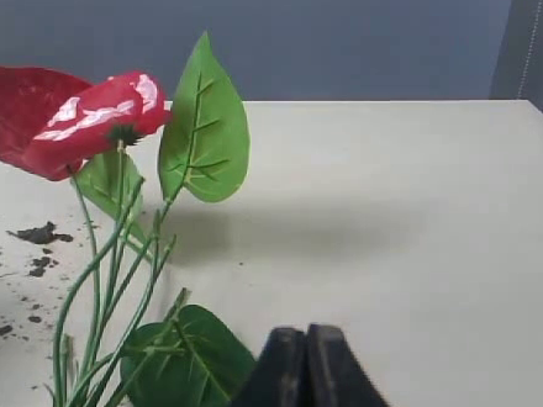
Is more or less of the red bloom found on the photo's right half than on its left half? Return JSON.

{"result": "less"}

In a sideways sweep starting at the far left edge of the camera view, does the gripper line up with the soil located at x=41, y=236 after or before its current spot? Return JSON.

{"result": "before"}

